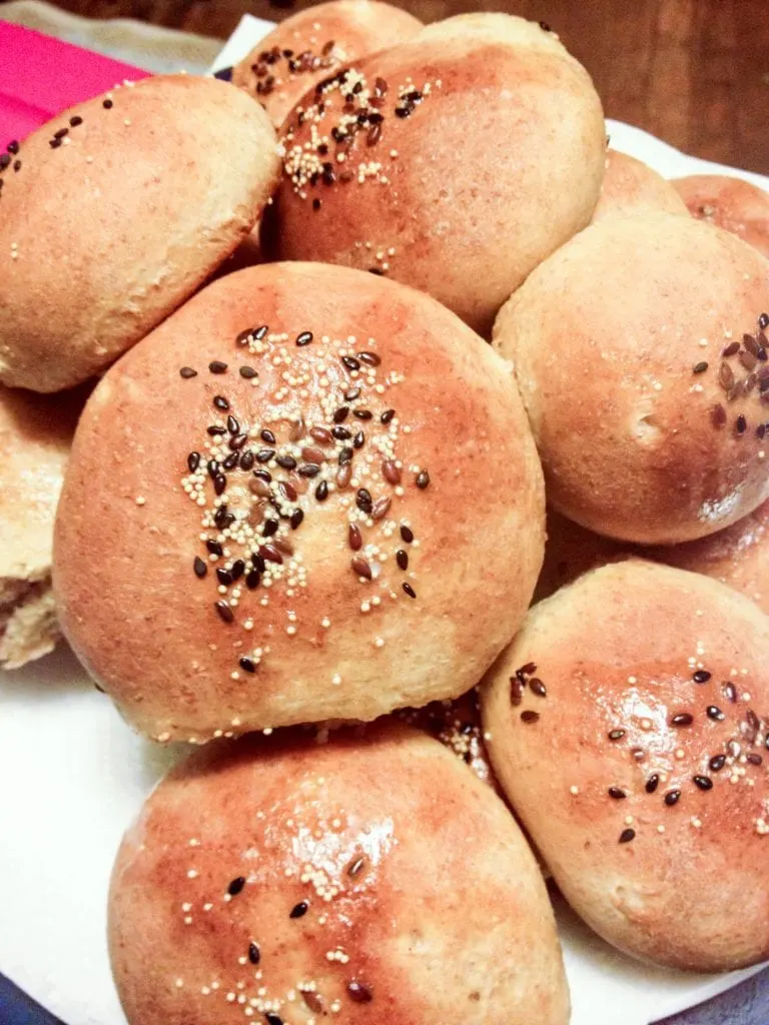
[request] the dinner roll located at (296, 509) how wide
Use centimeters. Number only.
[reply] 8.8
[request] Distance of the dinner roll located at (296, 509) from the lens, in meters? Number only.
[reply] 0.237
